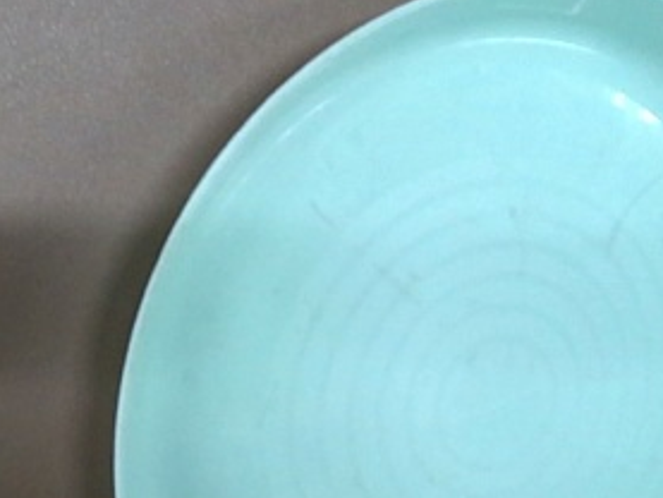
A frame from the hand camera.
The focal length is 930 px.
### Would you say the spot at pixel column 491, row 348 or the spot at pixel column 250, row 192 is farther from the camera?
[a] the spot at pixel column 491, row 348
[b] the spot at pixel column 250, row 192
a

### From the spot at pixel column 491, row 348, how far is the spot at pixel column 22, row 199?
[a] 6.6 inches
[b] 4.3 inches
b

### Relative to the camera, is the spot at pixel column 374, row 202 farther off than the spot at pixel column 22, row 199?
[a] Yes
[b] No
a

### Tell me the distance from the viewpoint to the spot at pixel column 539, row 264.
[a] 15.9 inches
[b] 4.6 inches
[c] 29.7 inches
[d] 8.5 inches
d

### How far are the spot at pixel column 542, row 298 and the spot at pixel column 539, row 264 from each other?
0.3 inches.

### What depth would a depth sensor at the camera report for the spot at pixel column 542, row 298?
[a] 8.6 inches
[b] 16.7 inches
a

